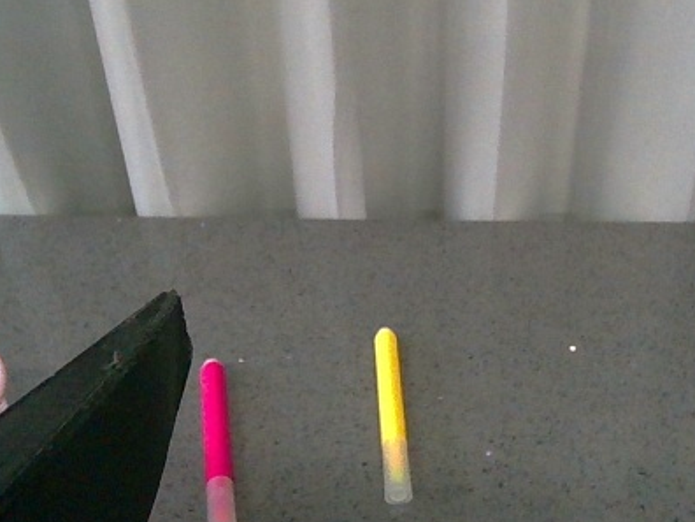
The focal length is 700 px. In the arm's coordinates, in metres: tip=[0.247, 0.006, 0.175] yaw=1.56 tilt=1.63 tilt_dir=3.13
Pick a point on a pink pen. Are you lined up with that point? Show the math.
Pink pen: pixel (216, 447)
Where the gripper would land, going straight down: below the picture
Gap right in the picture ~ -0.131 m
Gap up in the picture ~ 0.217 m
Picture right, in the arm's axes = (cos(yaw), sin(yaw)) = (cos(1.56), sin(1.56)) = (0.011, 1.000)
Picture up, in the arm's axes = (-sin(yaw), cos(yaw)) = (-1.000, 0.011)
Move = gap right * picture right + gap up * picture up = -0.131 * (0.011, 1.000) + 0.217 * (-1.000, 0.011) = (-0.218, -0.129) m
New position = tip + move = (0.247, 0.006) + (-0.218, -0.129) = (0.029, -0.123) m
Length of the move = sqrt((-0.218)**2 + (-0.129)**2) = 0.253 m
Lined up (within 0.02 m)? 0.253 >= 0.02, so no
